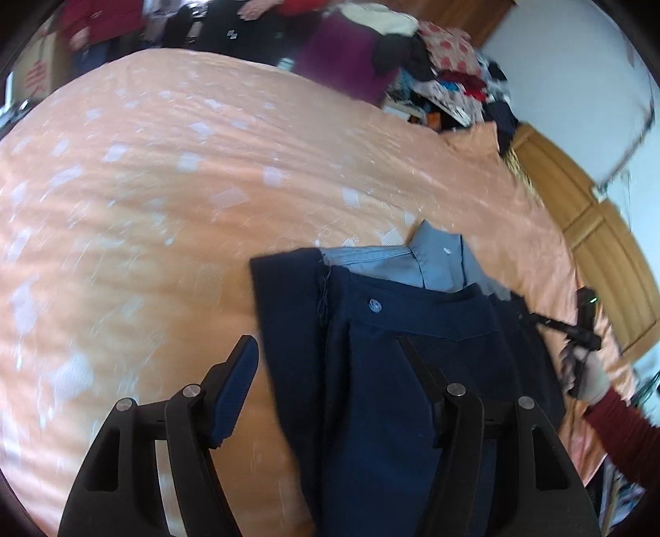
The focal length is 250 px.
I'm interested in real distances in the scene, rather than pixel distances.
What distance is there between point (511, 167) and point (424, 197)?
4.107 feet

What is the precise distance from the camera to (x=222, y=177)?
23.9 cm

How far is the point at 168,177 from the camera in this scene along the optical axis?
0.674 feet

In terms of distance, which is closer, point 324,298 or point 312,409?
point 312,409

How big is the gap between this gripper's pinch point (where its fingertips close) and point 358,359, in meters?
0.047

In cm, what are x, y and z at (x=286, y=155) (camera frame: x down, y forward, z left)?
(-16.5, 32.0, 5.8)

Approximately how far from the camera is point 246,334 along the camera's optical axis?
6.43 inches

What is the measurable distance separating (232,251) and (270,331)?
0.244 feet

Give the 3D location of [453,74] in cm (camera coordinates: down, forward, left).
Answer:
(-126.4, 107.3, -78.5)

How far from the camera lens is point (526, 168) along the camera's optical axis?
1082 millimetres

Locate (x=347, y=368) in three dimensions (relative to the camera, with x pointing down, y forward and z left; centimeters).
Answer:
(6.3, 16.3, -1.3)

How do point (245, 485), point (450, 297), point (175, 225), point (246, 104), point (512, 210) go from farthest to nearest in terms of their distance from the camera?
point (512, 210) → point (246, 104) → point (450, 297) → point (175, 225) → point (245, 485)

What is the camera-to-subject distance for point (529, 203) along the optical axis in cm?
83.8

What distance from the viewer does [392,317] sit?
20.6cm

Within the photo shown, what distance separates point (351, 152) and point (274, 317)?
36.1cm

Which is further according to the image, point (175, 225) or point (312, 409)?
point (175, 225)

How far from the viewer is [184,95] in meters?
0.318

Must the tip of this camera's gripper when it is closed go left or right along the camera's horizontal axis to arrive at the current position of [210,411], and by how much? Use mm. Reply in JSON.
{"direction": "left", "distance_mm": 36}

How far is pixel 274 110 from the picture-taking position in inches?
16.12

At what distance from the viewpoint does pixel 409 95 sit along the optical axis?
121.6 cm

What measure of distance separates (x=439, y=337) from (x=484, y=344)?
6.3cm

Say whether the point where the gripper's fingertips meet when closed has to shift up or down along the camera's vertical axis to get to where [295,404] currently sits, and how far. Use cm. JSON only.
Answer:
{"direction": "down", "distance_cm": 4.7}

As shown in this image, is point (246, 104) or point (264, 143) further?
point (246, 104)

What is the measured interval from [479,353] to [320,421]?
172 millimetres

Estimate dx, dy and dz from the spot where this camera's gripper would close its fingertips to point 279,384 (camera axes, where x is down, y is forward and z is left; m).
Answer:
(0.035, 0.020, 0.031)

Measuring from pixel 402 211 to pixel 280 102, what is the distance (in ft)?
1.189

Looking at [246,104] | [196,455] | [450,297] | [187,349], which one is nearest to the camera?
[196,455]
